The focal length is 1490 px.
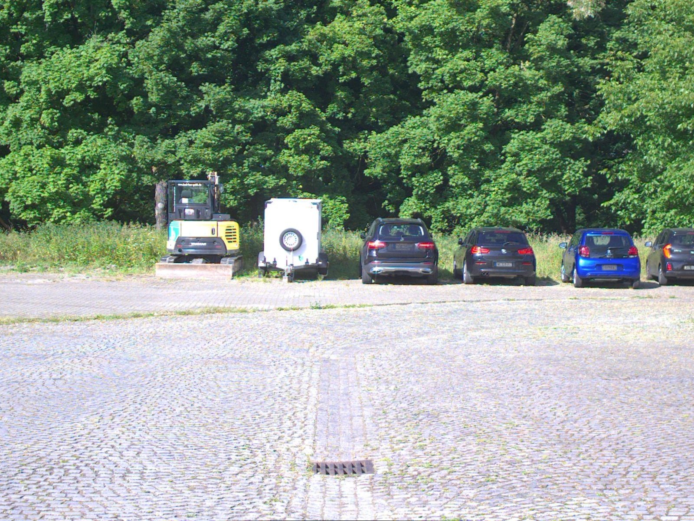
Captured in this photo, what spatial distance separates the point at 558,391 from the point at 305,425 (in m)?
3.09

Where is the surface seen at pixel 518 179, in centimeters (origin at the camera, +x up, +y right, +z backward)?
(265, 565, -4915)

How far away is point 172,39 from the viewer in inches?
1874

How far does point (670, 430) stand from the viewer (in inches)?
449

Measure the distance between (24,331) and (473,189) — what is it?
3027 cm

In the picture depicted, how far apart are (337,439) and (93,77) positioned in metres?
37.6

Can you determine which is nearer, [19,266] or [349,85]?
[19,266]

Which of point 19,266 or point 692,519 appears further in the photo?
point 19,266

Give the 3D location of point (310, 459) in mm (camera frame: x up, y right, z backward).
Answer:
(-1411, -262, -10630)

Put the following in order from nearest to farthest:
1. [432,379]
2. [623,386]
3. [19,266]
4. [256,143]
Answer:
1. [623,386]
2. [432,379]
3. [19,266]
4. [256,143]

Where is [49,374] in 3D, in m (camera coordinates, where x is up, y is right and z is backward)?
(-1.19, -3.12, -15.52)

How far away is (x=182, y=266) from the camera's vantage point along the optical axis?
38118 millimetres

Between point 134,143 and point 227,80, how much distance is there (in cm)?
413

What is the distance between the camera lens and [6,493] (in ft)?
28.3

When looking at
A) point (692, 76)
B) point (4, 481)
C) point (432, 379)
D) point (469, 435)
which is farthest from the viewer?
point (692, 76)

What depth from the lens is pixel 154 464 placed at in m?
9.89

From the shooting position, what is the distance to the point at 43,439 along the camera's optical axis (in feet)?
35.4

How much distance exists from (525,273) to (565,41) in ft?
47.9

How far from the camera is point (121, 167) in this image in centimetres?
4822

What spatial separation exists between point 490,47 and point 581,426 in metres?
39.1

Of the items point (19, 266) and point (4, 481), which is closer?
point (4, 481)

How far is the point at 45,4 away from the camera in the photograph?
161ft

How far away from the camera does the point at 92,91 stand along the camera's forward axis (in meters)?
47.8
